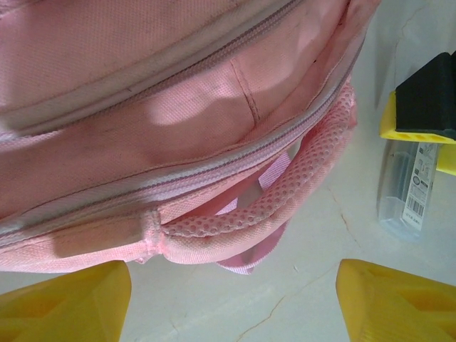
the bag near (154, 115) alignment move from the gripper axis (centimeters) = left 2.9 and up 4.6
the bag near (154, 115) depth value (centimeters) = 10.2
